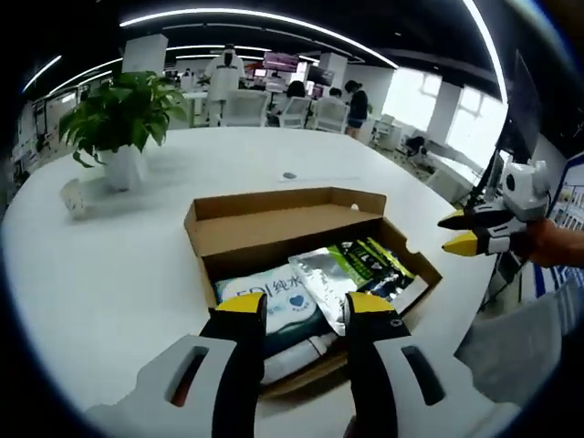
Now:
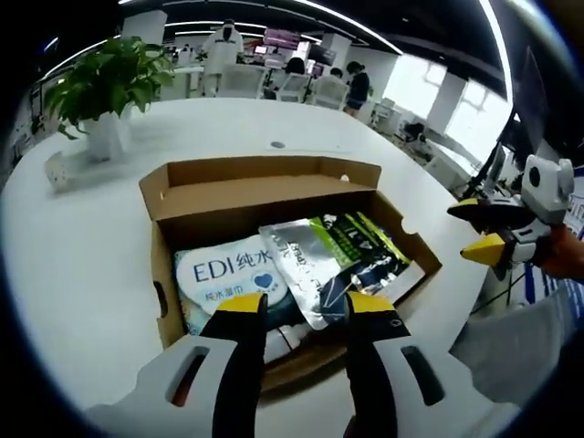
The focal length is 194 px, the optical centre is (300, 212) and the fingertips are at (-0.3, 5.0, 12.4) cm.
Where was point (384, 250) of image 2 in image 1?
[392, 269]
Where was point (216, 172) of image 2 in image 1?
[239, 207]
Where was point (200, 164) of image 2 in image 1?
[224, 200]
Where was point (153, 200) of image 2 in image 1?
[194, 238]
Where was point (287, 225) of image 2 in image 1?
[311, 254]
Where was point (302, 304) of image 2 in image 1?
[329, 317]
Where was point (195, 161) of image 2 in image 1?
[219, 198]
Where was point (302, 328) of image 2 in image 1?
[327, 338]
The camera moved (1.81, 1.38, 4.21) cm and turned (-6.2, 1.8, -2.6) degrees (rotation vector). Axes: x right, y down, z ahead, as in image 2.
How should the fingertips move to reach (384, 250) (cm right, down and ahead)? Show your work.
In image 1: (392, 269)
Lens distortion: too large to triangulate
Depth: about 22.5 cm
Right of the camera: about 10.5 cm
Down from the camera: about 4.8 cm
From the fingertips = (right, down, depth) - fingertips = (10.5, 4.8, 22.5) - (-0.3, 5.0, 12.4) = (10.8, -0.2, 10.1) cm
Between the fingers? no
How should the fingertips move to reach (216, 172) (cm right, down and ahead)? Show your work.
In image 1: (239, 207)
Lens distortion: too large to triangulate
Depth: about 29.3 cm
Right of the camera: about -13.8 cm
Down from the camera: about -6.4 cm
From the fingertips = (right, down, depth) - fingertips = (-13.8, -6.4, 29.3) - (-0.3, 5.0, 12.4) = (-13.5, -11.4, 16.9) cm
Between the fingers? no
